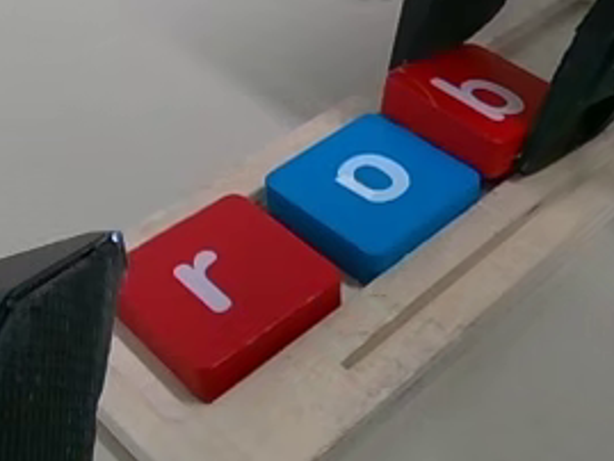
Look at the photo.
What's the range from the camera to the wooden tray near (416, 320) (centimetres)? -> 15.5 cm.
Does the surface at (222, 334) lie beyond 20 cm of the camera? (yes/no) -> No.
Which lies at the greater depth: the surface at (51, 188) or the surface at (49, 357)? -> The surface at (51, 188).
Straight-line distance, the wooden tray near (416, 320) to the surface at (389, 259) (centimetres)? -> 1.3 cm.
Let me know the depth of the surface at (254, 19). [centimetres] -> 23.3 cm.
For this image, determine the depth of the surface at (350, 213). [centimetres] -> 16.6 cm.
